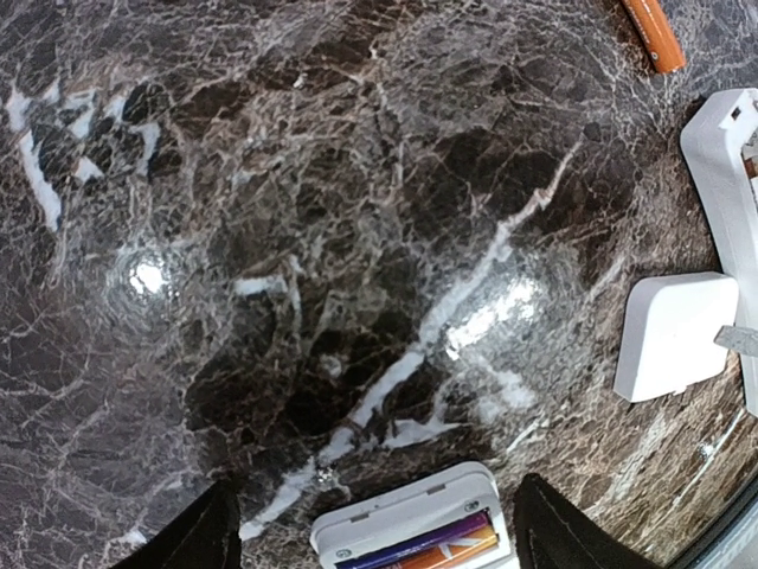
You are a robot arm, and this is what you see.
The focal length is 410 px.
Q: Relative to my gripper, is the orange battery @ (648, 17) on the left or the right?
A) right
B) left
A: A
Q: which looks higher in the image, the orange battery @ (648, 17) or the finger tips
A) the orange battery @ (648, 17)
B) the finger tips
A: A
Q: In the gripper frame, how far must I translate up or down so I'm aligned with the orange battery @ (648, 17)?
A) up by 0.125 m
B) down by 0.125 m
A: A
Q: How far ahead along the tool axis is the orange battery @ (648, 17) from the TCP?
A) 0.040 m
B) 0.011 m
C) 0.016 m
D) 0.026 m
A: A
